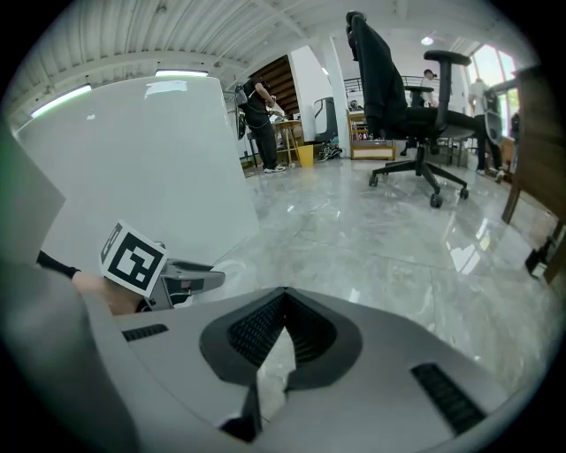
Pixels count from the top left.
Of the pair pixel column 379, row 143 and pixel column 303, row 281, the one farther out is pixel column 379, row 143.
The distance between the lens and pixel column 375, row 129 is 19.1in.
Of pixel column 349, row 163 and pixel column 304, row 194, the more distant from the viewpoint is pixel column 349, row 163.
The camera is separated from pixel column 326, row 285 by 10.6in.
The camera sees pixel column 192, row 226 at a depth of 12.9in.
